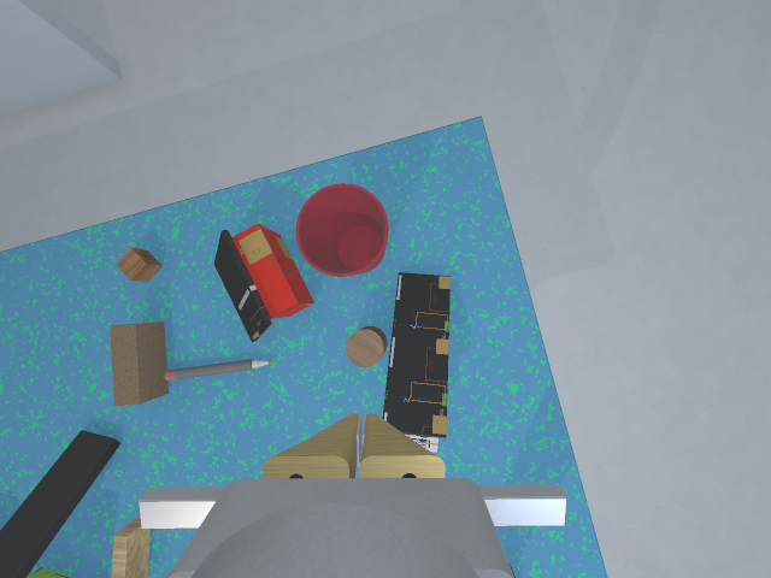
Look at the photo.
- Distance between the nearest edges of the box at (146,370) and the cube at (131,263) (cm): 5.4
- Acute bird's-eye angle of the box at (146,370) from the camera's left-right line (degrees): 85
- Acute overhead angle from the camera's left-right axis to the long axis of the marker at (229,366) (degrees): 8
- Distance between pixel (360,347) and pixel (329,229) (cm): 13.9
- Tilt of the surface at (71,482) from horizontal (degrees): 41
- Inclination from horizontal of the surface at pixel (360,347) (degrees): 0
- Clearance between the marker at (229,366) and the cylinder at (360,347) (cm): 10.2
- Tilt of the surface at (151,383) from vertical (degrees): 0
